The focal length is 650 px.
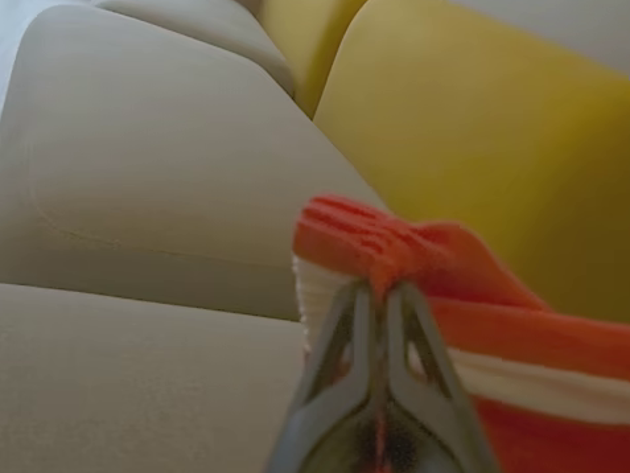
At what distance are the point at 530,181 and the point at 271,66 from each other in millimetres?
1244

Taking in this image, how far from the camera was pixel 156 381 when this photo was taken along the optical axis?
42.8cm

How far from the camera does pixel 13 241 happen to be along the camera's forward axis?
67.1 centimetres

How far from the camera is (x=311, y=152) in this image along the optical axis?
3.691ft

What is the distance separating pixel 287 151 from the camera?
1.088 m

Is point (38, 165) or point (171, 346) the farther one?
point (38, 165)

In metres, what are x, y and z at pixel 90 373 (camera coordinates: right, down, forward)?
(-0.140, 0.086, 0.416)

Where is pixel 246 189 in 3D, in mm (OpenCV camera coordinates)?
(-88, -62, 862)

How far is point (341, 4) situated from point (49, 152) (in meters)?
1.247

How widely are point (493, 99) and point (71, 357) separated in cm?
76.3

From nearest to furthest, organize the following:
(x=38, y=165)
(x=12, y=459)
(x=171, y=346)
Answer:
(x=12, y=459) < (x=171, y=346) < (x=38, y=165)

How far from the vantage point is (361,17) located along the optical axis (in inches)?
65.29

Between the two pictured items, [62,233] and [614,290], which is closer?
[62,233]

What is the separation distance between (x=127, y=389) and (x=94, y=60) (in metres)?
0.888

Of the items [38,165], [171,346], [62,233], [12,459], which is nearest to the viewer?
[12,459]

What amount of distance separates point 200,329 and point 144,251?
0.682 feet

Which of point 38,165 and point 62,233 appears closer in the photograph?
point 62,233

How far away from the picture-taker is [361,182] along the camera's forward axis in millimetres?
1083

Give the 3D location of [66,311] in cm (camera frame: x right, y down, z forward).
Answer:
(-17.8, 5.4, 48.2)

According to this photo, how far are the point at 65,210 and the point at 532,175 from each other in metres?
0.568

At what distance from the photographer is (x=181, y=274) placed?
27.76 inches

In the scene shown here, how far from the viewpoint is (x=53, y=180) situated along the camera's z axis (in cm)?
72.3

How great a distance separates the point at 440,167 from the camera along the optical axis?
1069 mm
